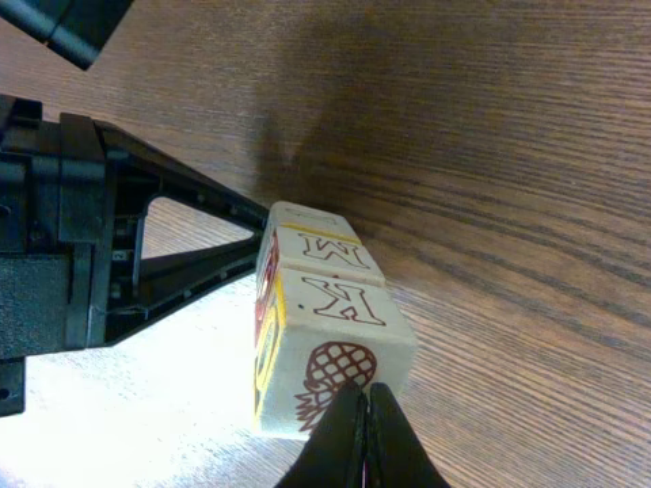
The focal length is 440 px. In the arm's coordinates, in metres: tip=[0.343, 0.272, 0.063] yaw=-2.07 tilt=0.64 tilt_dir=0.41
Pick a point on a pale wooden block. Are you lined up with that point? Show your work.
Pale wooden block: at (335, 336)
Going straight down, the gripper lands at: (463, 331)
Gap right in the picture ≈ -0.005 m
Gap up in the picture ≈ 0.014 m
Picture right, in the arm's axes = (cos(yaw), sin(yaw)) = (cos(-2.07), sin(-2.07)) = (-0.479, -0.878)
Picture up, in the arm's axes = (-sin(yaw), cos(yaw)) = (0.878, -0.479)
Move = gap right × picture right + gap up × picture up = -0.005 × (-0.479, -0.878) + 0.014 × (0.878, -0.479) = (0.015, -0.002) m
Target = tip + move = (0.343, 0.272) + (0.015, -0.002) = (0.358, 0.270) m
Length of the move = √(0.015² + (-0.002)²) = 0.015 m
Lined up (within 0.02 m)? 0.015 < 0.02, so yes
